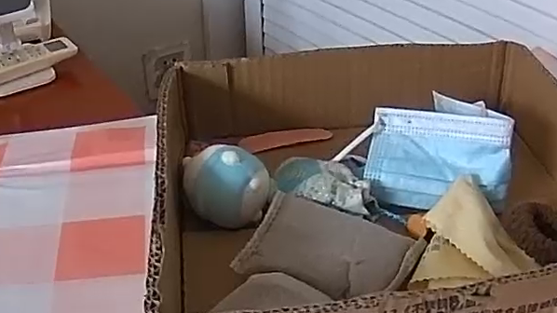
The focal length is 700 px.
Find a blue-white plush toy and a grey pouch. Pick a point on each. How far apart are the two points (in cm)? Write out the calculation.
Blue-white plush toy: pixel (227, 184), depth ≈ 38.1 cm
Grey pouch: pixel (336, 251), depth ≈ 35.3 cm
Gap in the image plane ≈ 6.6 cm
Depth gap = 38.1 - 35.3 = 2.8 cm
Straight-line distance = √(gap in the image plane² + depth gap²) = √(6.6² + 2.8²) = 7.2 cm
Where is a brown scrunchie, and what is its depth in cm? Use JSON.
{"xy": [538, 226], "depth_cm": 37.2}
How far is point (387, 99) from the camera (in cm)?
48.7
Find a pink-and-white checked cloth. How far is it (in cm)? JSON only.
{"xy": [20, 286], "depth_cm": 40.1}
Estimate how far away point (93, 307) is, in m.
0.386
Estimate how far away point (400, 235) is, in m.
0.376
